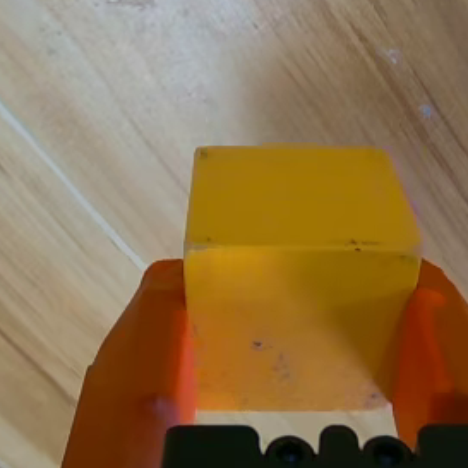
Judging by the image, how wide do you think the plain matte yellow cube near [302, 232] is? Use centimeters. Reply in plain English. The breadth of the plain matte yellow cube near [302, 232] is about 4.1 centimeters.
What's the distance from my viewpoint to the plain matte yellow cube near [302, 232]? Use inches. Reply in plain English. The distance between the lens and the plain matte yellow cube near [302, 232] is 4.7 inches.
